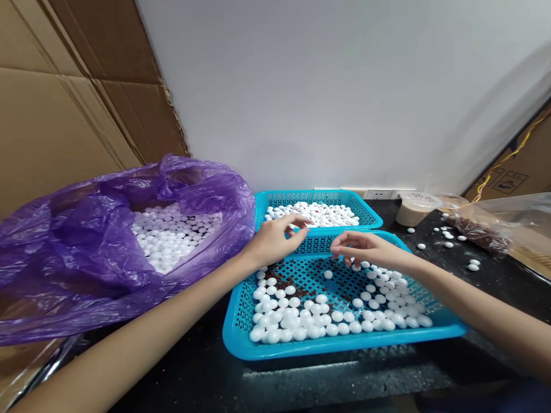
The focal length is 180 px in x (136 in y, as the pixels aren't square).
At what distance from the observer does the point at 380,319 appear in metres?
0.24

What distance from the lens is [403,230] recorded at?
42.9 cm

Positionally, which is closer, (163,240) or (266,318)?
(266,318)

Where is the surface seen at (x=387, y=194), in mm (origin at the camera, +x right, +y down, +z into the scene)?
(375, -53, 566)

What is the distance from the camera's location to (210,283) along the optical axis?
0.23m

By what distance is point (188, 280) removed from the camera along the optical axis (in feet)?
0.88

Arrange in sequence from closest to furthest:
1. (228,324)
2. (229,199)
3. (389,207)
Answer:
(228,324)
(229,199)
(389,207)

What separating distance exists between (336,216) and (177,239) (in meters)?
0.35

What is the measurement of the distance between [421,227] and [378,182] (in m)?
0.22

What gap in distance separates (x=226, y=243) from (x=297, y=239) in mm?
102

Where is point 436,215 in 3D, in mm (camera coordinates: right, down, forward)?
(478, 35, 478)

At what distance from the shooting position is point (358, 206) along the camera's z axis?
0.46m

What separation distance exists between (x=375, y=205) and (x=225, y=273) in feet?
1.67

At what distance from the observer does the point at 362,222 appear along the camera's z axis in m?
0.42

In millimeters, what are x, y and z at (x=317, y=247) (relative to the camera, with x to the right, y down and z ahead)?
(85, 109, 358)

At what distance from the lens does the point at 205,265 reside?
0.27 meters

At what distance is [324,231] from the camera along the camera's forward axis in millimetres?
373

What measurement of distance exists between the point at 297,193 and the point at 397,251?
1.078ft

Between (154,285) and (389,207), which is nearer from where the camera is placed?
(154,285)

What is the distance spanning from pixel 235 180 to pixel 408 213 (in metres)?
0.42

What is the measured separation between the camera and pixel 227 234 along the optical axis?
0.28m

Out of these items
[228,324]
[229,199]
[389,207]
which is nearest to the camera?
[228,324]

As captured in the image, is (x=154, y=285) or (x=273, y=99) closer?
(x=154, y=285)
